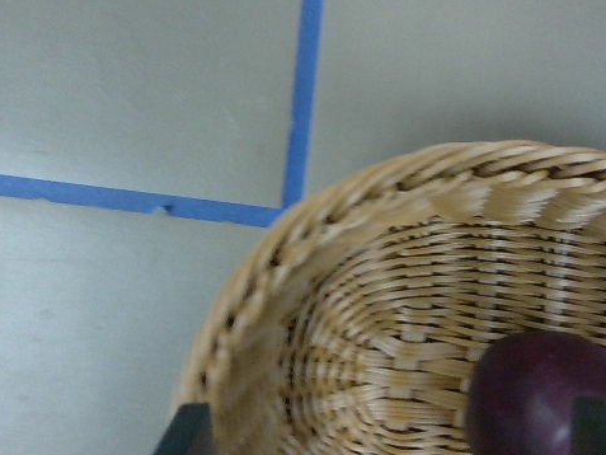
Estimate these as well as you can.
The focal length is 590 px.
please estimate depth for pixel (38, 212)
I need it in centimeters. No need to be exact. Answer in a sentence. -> I'd estimate 29 cm.
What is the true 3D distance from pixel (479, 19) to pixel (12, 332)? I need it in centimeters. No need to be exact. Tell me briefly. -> About 27 cm apart.
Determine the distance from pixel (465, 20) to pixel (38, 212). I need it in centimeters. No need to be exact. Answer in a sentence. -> I'd say 22 cm.
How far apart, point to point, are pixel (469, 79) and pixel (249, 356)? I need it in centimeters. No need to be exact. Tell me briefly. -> Somewhere around 16 cm.
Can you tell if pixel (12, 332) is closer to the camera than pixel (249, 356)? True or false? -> false
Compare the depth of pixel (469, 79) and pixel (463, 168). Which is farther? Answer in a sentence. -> I think pixel (469, 79).
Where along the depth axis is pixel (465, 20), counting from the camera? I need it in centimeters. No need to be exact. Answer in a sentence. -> The depth is 27 cm.
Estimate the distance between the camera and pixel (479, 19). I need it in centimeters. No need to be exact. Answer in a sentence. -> I'd say 27 cm.
